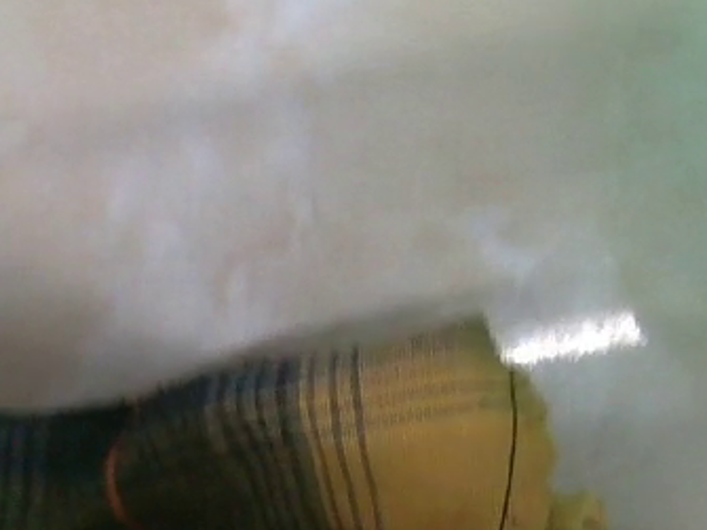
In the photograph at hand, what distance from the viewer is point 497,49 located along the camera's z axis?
162 millimetres

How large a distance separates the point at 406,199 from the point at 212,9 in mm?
52

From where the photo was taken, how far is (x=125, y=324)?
16.3cm

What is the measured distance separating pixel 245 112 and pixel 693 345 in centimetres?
9.6

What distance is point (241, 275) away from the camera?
0.162 m

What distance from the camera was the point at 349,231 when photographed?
0.162 m

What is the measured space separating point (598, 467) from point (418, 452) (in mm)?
39

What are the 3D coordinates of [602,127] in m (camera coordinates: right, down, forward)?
(0.046, -0.025, 0.161)

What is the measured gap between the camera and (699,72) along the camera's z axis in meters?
0.161

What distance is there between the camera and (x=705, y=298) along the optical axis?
0.525ft

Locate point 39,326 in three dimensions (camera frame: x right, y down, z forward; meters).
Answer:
(-0.063, 0.012, 0.163)

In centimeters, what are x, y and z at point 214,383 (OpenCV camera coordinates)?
(-2.7, 2.3, 15.6)

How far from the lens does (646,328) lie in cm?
16.0

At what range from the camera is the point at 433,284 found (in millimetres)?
161

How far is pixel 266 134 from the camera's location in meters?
0.163

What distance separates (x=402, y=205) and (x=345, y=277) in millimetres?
17

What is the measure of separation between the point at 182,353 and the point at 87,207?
0.034 metres

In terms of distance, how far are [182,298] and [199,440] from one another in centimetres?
2.9
